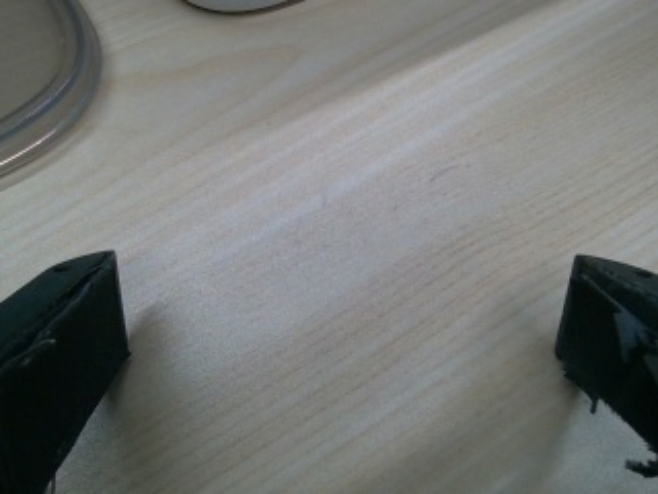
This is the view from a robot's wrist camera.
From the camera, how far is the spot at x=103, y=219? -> 10.7 cm
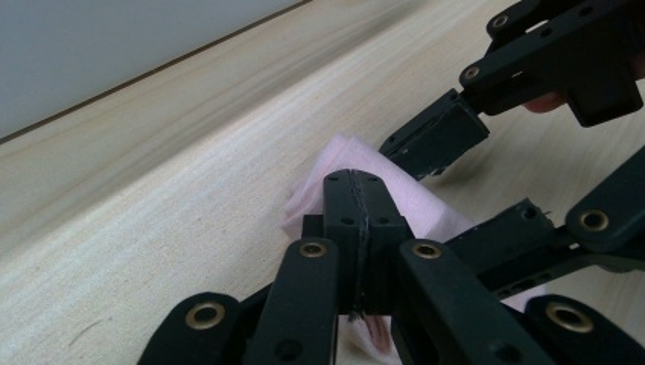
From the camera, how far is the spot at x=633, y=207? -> 7.8 cm
